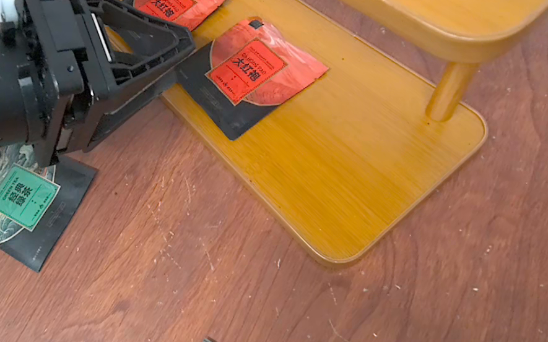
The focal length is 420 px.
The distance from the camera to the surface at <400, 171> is 28.8 centimeters.
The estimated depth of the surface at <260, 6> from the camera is 36.0 centimeters.
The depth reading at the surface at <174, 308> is 25.2 centimeters.
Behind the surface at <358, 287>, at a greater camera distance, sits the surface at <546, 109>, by 5.8 centimeters.
